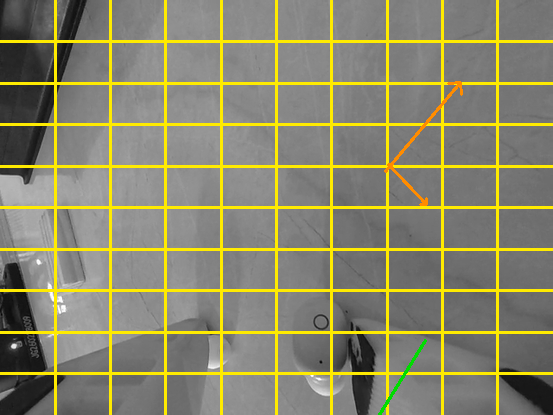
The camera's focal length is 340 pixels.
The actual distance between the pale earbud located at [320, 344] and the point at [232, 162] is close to 2.8 in.
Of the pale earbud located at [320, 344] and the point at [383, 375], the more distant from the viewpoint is the pale earbud located at [320, 344].
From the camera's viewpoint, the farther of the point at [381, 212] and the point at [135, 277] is the point at [135, 277].
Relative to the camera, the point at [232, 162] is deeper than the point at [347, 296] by 1.1 in.
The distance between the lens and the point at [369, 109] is 3.5 in.
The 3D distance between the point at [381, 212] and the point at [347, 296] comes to 1.0 in.
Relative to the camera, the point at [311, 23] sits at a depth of 3.9 in.
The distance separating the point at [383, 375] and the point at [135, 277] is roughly 6.2 in.
